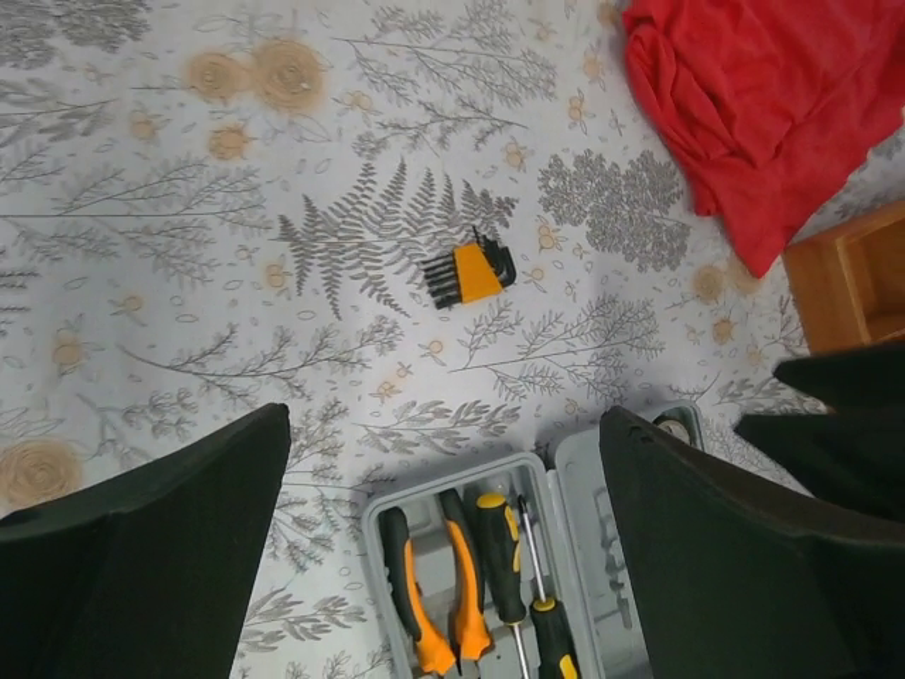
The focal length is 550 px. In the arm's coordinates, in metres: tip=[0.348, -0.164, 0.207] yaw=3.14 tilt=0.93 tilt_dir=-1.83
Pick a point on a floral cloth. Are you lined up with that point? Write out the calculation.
Floral cloth: at (234, 177)
Spot straight below the gripper: (343, 379)
Offset right in the picture ≈ -0.063 m
Offset up in the picture ≈ 0.119 m
Picture right, in the arm's axes = (cos(yaw), sin(yaw)) = (cos(3.14), sin(3.14)) = (-1.000, 0.002)
Picture up, in the arm's axes = (-sin(yaw), cos(yaw)) = (-0.002, -1.000)
Move = offset right × picture right + offset up × picture up = -0.063 × (-1.000, 0.002) + 0.119 × (-0.002, -1.000) = (0.063, -0.119) m
Target = tip + move = (0.348, -0.164) + (0.063, -0.119) = (0.411, -0.283) m
Distance to move = √(0.063² + (-0.119)²) = 0.135 m
Lined up (within 0.02 m)? 0.135 ≥ 0.02, so no
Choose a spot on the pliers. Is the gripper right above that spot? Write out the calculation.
Pliers: at (434, 654)
Spot straight below the gripper: (343, 379)
Offset right in the picture ≈ 0.051 m
Offset up in the picture ≈ -0.165 m
Picture right, in the arm's axes = (cos(yaw), sin(yaw)) = (cos(3.14), sin(3.14)) = (-1.000, 0.002)
Picture up, in the arm's axes = (-sin(yaw), cos(yaw)) = (-0.002, -1.000)
Move = offset right × picture right + offset up × picture up = 0.051 × (-1.000, 0.002) + (-0.165) × (-0.002, -1.000) = (-0.051, 0.165) m
Target = tip + move = (0.348, -0.164) + (-0.051, 0.165) = (0.297, 0.001) m
Distance to move = √((-0.051)² + 0.165²) = 0.173 m
Lined up (within 0.02 m)? 0.173 ≥ 0.02, so no
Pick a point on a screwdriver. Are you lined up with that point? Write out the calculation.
Screwdriver: at (555, 640)
Spot straight below the gripper: (343, 379)
Offset right in the picture ≈ 0.133 m
Offset up in the picture ≈ -0.171 m
Picture right, in the arm's axes = (cos(yaw), sin(yaw)) = (cos(3.14), sin(3.14)) = (-1.000, 0.002)
Picture up, in the arm's axes = (-sin(yaw), cos(yaw)) = (-0.002, -1.000)
Move = offset right × picture right + offset up × picture up = 0.133 × (-1.000, 0.002) + (-0.171) × (-0.002, -1.000) = (-0.133, 0.171) m
Target = tip + move = (0.348, -0.164) + (-0.133, 0.171) = (0.215, 0.007) m
Distance to move = √((-0.133)² + 0.171²) = 0.217 m
Lined up (within 0.02 m)? 0.217 ≥ 0.02, so no
